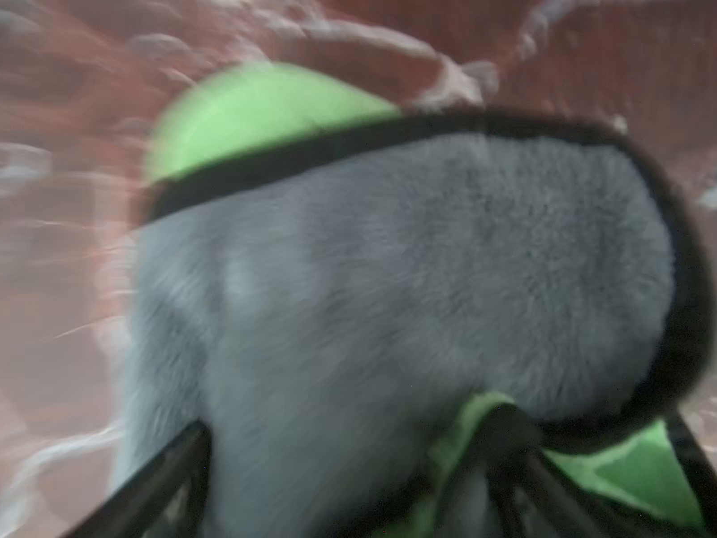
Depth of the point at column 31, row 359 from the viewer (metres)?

0.111 metres from the camera.

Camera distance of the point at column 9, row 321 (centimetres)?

The point at column 9, row 321 sits about 11.1 centimetres away.

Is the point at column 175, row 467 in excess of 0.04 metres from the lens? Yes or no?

Yes.

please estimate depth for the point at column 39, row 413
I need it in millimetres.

Somewhere near 112 millimetres.

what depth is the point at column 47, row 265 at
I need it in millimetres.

Looks like 109 millimetres.

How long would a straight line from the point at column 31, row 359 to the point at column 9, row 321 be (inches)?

Around 0.6 inches, point to point.

